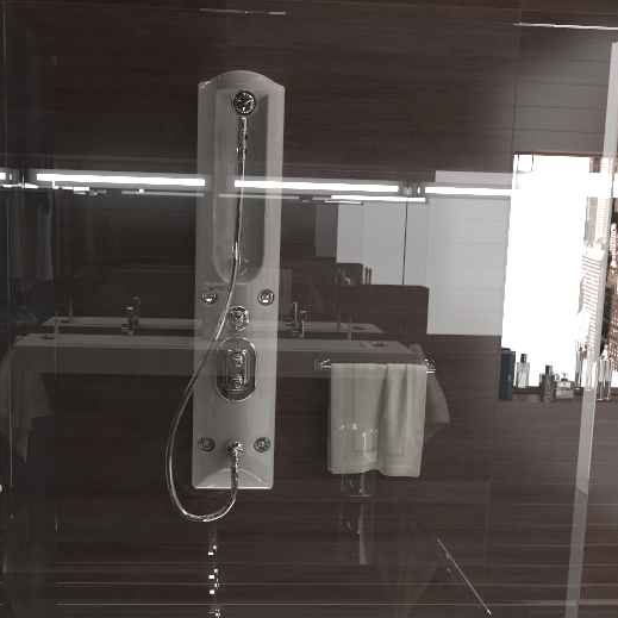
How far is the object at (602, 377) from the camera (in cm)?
402.9
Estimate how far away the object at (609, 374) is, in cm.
405.1
